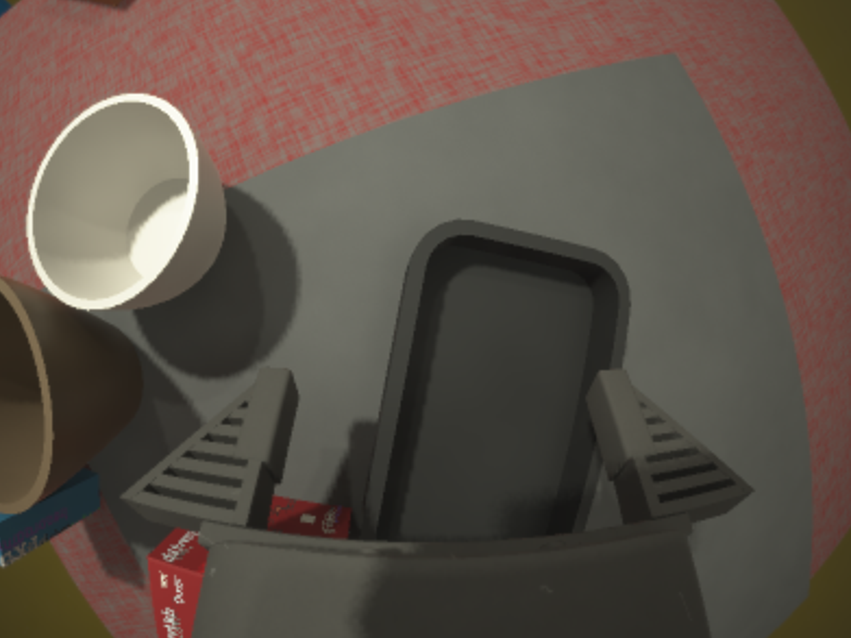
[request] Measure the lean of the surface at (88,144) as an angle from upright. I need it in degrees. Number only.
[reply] 3
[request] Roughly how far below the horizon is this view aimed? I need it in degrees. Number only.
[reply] 84
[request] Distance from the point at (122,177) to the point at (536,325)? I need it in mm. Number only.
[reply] 187
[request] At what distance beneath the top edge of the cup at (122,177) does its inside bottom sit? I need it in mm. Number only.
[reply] 53
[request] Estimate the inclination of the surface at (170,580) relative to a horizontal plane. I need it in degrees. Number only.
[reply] 1
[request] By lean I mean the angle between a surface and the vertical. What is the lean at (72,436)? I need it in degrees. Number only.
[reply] 7
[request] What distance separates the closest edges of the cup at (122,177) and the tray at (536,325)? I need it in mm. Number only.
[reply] 69
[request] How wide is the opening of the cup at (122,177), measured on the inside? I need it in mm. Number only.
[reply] 68
